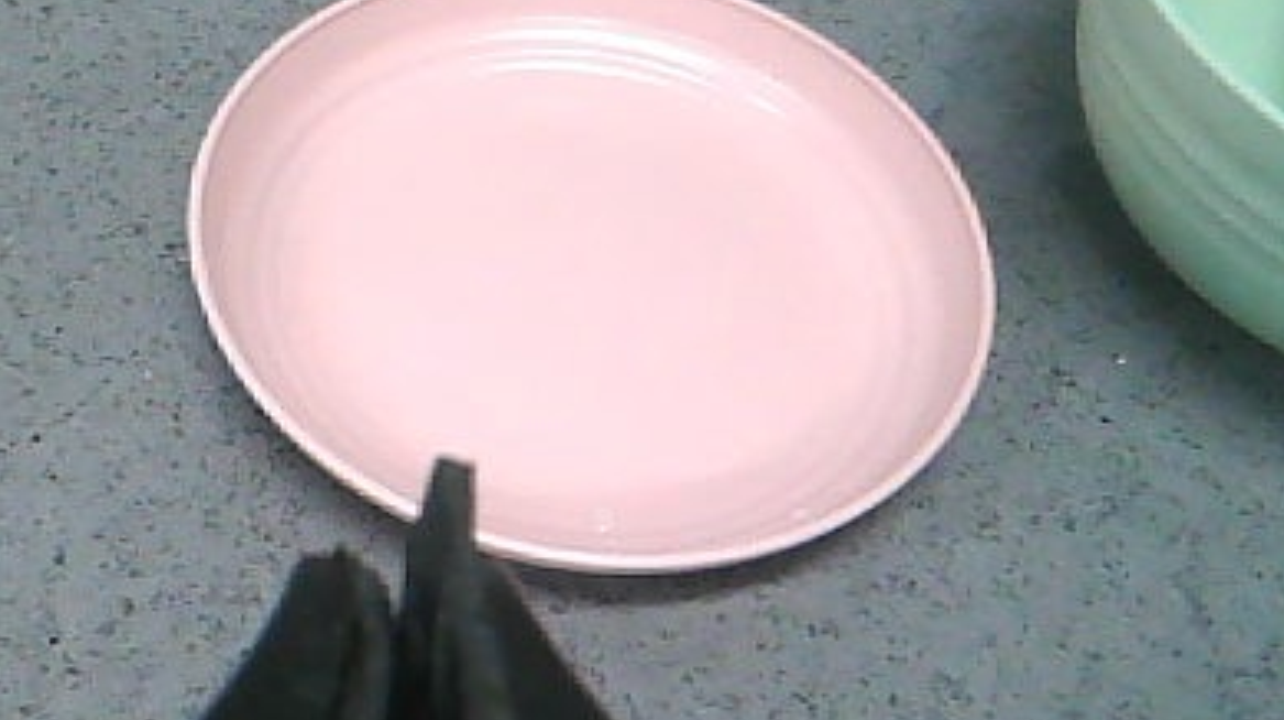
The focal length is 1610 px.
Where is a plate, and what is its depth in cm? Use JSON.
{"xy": [566, 226], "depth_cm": 42.7}
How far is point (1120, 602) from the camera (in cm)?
36.9
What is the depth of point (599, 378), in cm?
39.5
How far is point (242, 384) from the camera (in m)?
0.391
